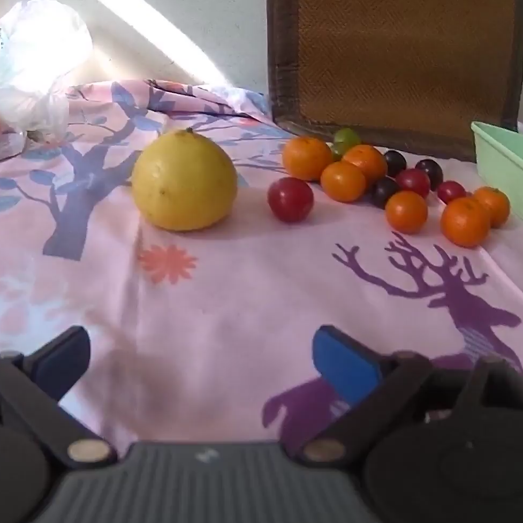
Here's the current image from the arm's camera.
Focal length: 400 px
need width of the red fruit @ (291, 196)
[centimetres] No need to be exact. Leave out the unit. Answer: 3
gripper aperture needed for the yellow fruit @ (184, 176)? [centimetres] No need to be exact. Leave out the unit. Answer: 6
